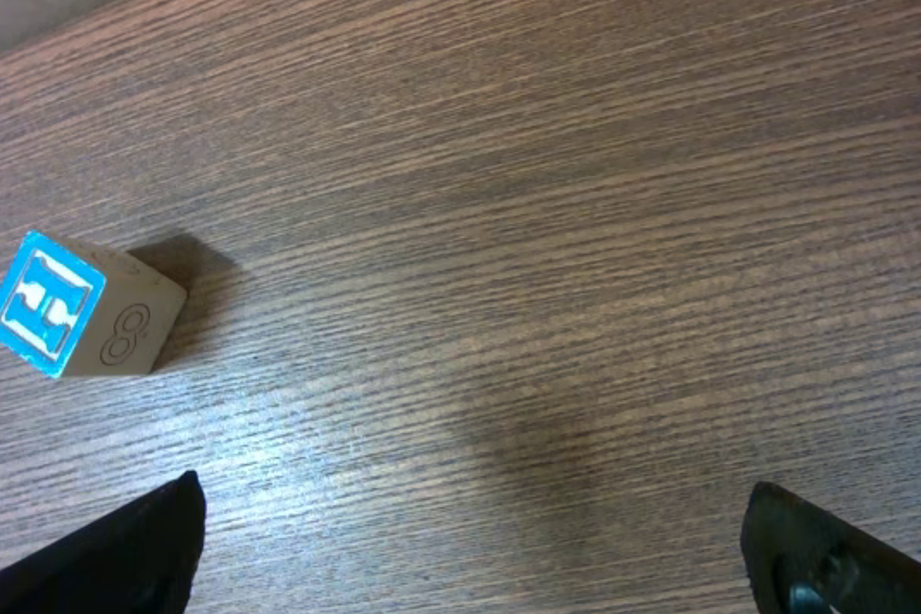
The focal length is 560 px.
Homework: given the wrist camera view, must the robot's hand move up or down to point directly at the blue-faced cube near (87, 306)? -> up
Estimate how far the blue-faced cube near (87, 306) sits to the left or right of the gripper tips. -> left by 99 mm
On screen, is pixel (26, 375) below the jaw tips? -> no
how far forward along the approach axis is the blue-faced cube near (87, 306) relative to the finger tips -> 55 mm
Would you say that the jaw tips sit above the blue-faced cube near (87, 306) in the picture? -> no
